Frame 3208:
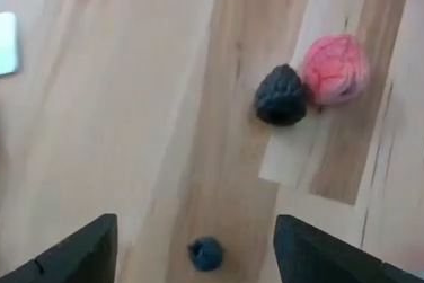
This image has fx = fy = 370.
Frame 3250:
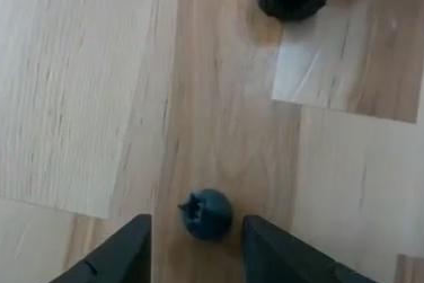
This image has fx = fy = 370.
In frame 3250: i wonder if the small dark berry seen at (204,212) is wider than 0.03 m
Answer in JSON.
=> {"estimate": false}
